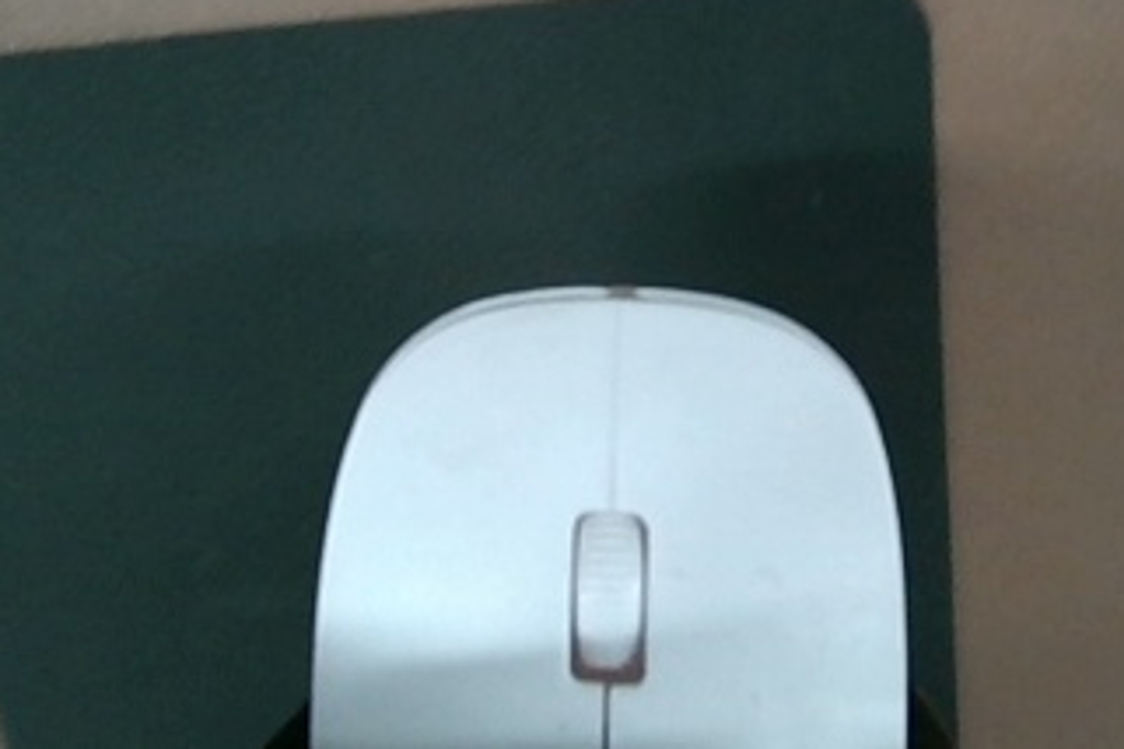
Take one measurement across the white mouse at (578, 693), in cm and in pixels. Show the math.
True size: about 5.6 cm
Opposite edges: (313, 693), (905, 693)
Apparent size = 905 - 313 = 592 px
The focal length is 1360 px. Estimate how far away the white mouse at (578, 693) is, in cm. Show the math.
Distance from the camera = focal length * true size / apparent size = 1360 * 5.6 / 592 = 12.9 cm
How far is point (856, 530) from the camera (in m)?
0.130
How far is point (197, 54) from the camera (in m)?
0.195
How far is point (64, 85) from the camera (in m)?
0.196
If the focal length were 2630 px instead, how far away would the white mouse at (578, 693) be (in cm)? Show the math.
Distance from the camera = focal length * true size / apparent size = 2630 * 5.6 / 592 = 24.9 cm
